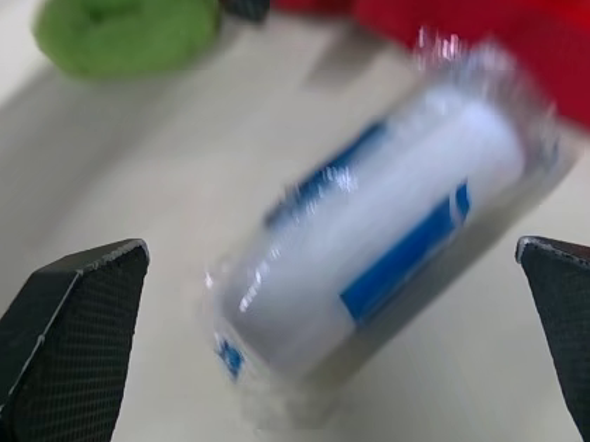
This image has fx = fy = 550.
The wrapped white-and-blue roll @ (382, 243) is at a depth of 12.7 cm.
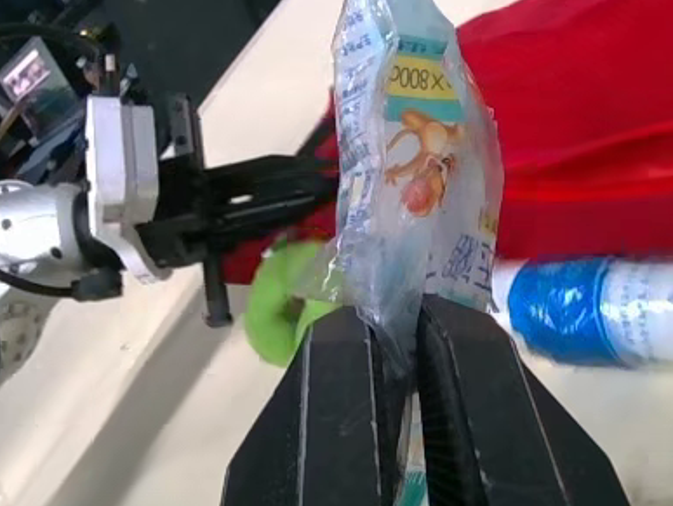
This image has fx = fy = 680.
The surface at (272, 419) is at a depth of 6.9 cm.
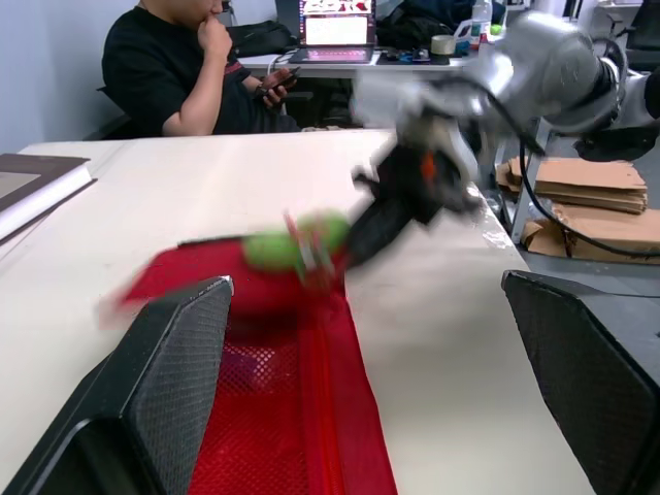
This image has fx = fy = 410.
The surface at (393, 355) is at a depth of 31.3 cm.
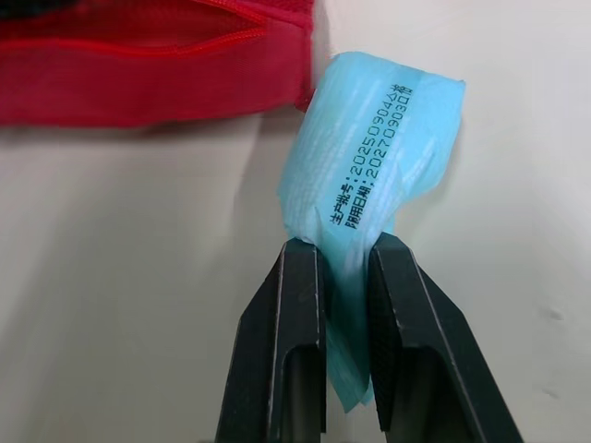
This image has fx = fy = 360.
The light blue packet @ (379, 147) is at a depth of 8.8 cm.
